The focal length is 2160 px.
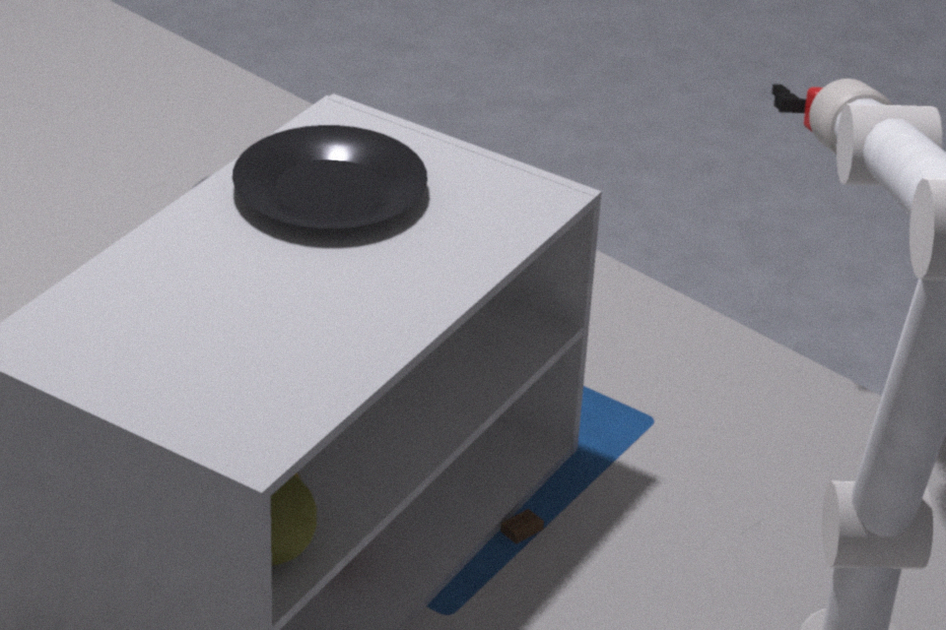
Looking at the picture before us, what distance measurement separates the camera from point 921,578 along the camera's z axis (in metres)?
1.89

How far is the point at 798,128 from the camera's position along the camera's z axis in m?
3.71

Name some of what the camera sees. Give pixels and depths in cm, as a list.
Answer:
- block (521, 526): 190.8 cm

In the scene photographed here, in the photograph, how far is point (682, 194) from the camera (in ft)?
11.55

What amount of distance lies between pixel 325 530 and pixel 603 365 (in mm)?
514

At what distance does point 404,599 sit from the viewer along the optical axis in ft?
5.99

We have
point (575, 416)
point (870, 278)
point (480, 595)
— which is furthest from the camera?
point (870, 278)

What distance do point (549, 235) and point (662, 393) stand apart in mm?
354

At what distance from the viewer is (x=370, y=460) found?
69.27 inches

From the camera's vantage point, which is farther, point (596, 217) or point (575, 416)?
point (575, 416)

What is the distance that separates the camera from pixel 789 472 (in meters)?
2.00

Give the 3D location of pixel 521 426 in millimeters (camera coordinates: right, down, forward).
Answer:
(46, 105, 2024)

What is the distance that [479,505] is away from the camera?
1930 millimetres

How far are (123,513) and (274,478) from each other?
0.502 ft

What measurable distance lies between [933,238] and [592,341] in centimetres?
78.1

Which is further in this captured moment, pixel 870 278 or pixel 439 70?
pixel 439 70

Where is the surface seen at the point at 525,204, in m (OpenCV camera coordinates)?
(0.045, -0.094, 1.829)

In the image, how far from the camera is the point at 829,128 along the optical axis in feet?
6.12
